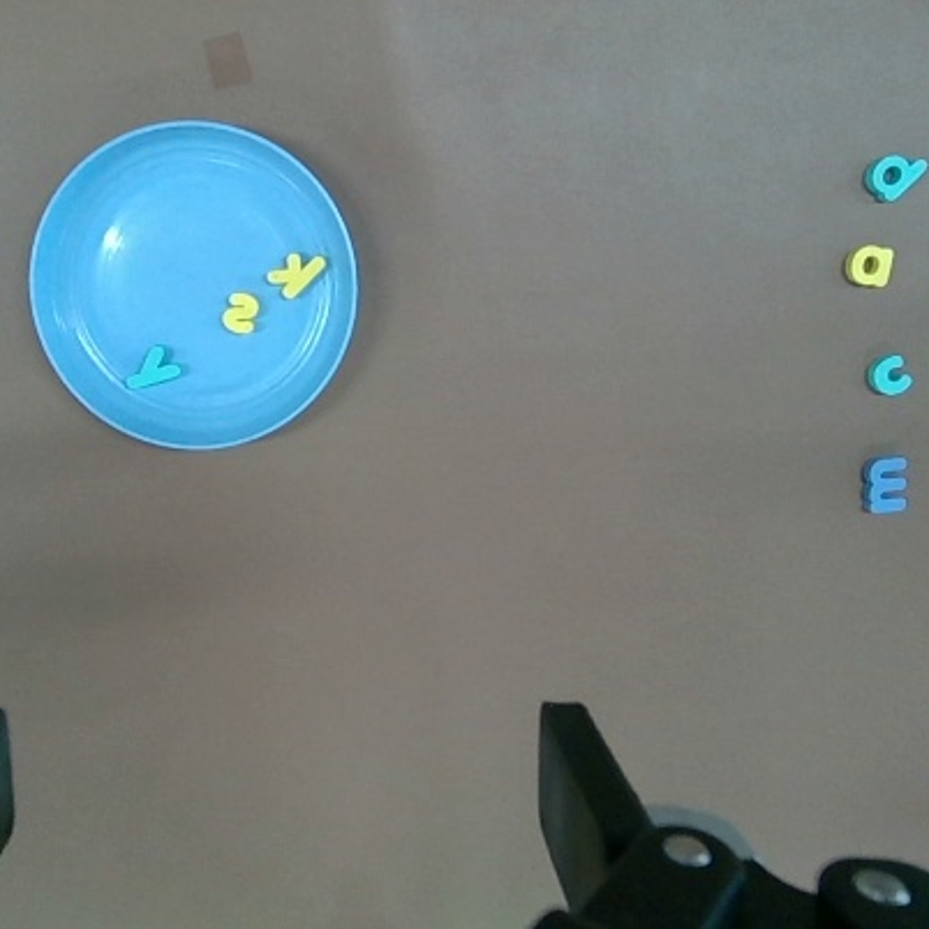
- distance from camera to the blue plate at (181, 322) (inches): 22
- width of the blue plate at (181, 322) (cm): 20
